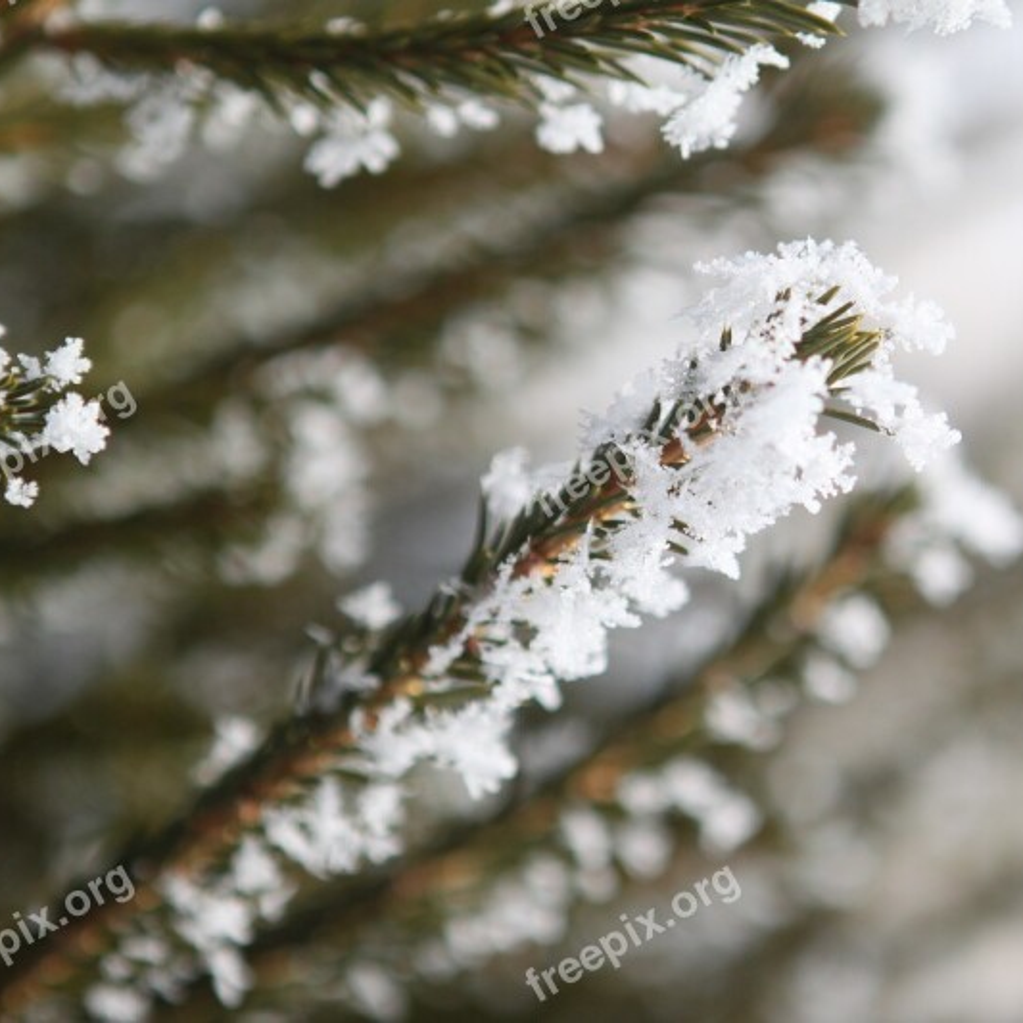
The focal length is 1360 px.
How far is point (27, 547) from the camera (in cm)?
16.0
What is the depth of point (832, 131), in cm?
18.3
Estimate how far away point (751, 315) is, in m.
0.098
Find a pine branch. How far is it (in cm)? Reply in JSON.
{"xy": [611, 757], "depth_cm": 15.3}
